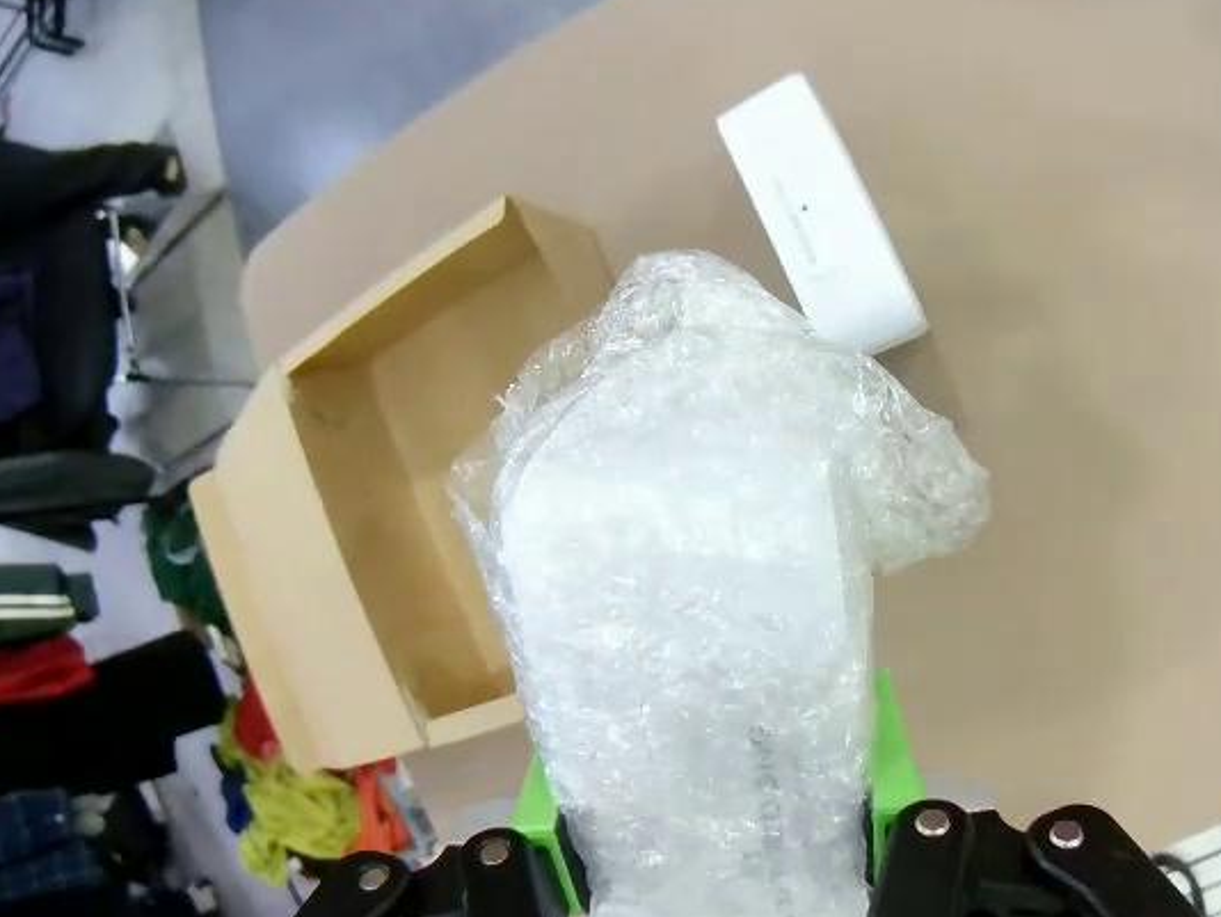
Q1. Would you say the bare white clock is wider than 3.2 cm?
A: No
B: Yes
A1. B

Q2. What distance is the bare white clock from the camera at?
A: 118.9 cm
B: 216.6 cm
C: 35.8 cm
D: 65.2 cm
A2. C

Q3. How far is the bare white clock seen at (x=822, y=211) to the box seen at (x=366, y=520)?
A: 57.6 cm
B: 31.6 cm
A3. B

